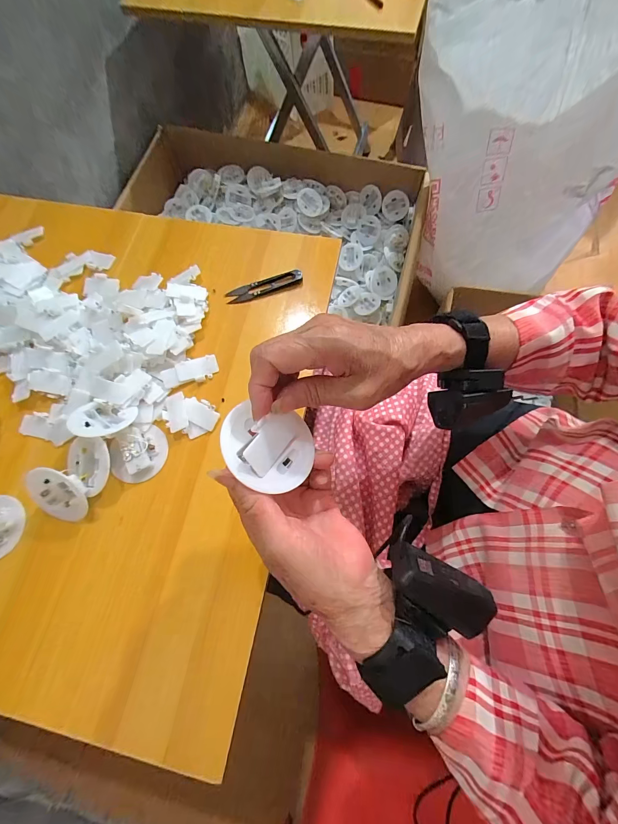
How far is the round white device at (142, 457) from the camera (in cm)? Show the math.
Edge pixels: (109, 453), (168, 453)
Actual size ≈ 6.6 cm
Apparent size = 168 − 109 = 59 px
Focal length ≈ 320 px
Distance = focal length × actual size ÷ apparent size = 320 × 6.6 ÷ 59 = 35.8 cm
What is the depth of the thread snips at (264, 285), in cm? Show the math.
Edge pixels: (227, 299), (302, 276)
Actual size ≈ 10.3 cm
Apparent size = √((302 − 227)² + (299 − 276)²) = 78 px
Distance = focal length × actual size ÷ apparent size = 320 × 10.3 ÷ 78 = 42.3 cm
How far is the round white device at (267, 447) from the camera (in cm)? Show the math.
Edge pixels: (220, 447), (315, 447)
Actual size ≈ 6.3 cm
Apparent size = 315 − 220 = 95 px
Distance = focal length × actual size ÷ apparent size = 320 × 6.3 ÷ 95 = 21.2 cm
